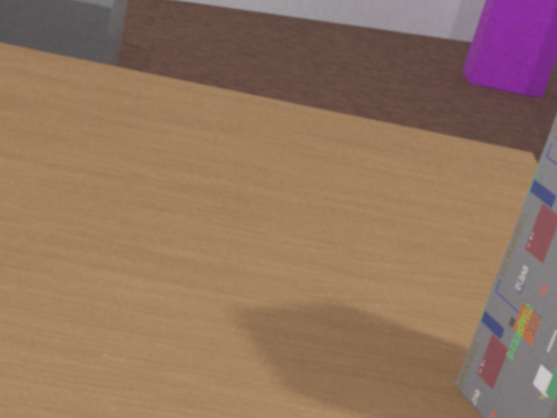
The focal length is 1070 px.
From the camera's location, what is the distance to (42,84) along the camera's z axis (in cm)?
91.8

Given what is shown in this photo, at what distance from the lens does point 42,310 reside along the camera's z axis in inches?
24.47

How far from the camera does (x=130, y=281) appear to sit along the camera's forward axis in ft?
2.199

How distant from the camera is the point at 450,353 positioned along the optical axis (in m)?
0.681

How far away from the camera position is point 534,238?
23.08 inches

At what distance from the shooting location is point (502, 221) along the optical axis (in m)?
0.876

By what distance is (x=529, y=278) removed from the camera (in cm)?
59.1

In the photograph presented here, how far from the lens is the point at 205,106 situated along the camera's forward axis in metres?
0.954

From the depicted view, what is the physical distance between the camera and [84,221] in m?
0.724
